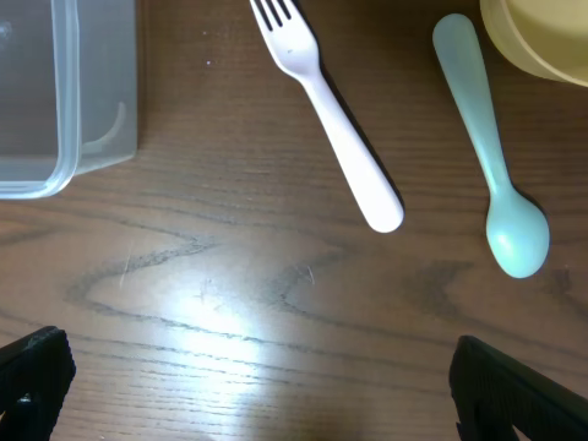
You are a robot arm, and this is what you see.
> So in this shot, is the white fork @ (289,38) right or left of the yellow bowl @ (575,42)?
Left
> On the screen, to get to the pale green spoon @ (518,228), which vertical direction does the yellow bowl @ (575,42) need to take?
Down
> The pale green spoon @ (518,228): which way does the white fork @ (289,38) have to move to get there, right or left?
Right
> If someone slid the pale green spoon @ (518,228) over to the white fork @ (289,38), would it travel up or down in the frame?
Up
